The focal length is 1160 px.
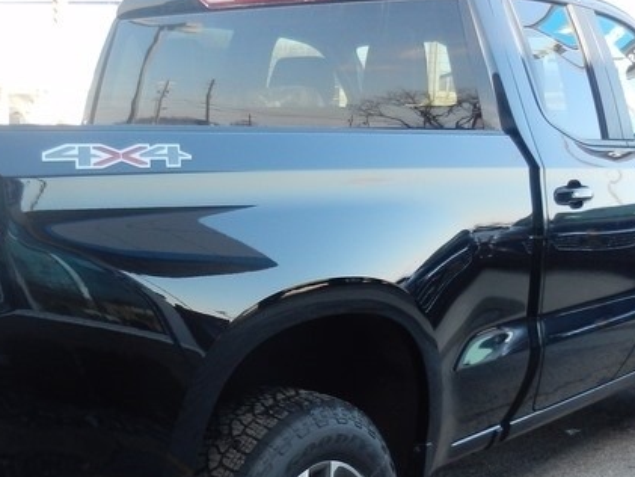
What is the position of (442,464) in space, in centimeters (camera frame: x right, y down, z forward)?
(38, 69, 351)

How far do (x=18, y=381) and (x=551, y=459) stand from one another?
364cm

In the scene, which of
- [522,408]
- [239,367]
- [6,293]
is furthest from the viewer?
[522,408]

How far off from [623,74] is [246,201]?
246cm

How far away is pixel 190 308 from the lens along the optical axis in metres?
2.44

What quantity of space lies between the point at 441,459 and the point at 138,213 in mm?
1500

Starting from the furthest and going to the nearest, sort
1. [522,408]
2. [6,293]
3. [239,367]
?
[522,408] > [239,367] > [6,293]

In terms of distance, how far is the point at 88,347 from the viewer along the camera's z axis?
7.35 ft

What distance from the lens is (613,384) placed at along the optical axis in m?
4.57

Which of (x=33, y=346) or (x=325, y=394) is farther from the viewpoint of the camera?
(x=325, y=394)

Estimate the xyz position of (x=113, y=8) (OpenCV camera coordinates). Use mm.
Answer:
(-818, -916, 4680)

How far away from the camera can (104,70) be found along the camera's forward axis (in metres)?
4.50

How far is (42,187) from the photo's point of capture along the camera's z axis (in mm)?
2194

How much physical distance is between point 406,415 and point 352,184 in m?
0.76

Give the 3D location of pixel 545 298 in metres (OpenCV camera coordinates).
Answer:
(0.74, 0.20, 3.82)

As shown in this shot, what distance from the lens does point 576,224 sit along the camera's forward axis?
3968 mm

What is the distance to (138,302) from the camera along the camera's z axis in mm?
2339

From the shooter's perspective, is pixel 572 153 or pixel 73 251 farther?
pixel 572 153

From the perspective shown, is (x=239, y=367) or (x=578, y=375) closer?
(x=239, y=367)

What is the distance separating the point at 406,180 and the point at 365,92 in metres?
0.79

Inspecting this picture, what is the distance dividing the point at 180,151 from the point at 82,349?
20.4 inches

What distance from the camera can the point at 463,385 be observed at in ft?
11.3

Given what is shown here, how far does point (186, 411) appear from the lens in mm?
2444
